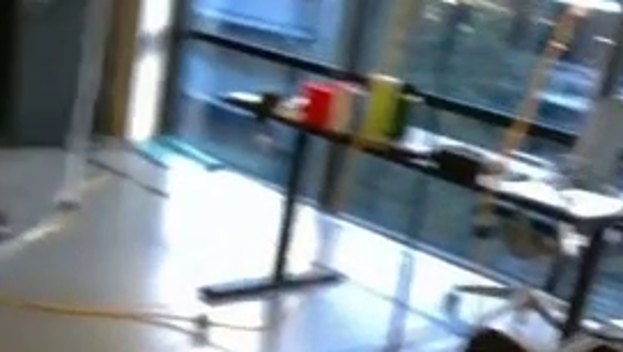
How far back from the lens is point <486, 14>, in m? 3.69 meters
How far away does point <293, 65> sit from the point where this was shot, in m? 4.44 meters
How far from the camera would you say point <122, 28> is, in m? 4.76 meters
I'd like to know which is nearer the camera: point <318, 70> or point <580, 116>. Point <580, 116>
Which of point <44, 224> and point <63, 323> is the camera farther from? Point <44, 224>
